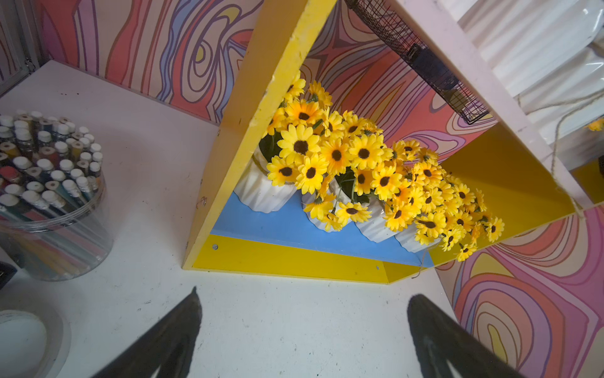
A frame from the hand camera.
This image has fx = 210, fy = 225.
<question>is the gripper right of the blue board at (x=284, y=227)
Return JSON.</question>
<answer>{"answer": true}</answer>
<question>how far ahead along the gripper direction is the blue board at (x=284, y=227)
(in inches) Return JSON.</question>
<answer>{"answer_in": 7.6}</answer>
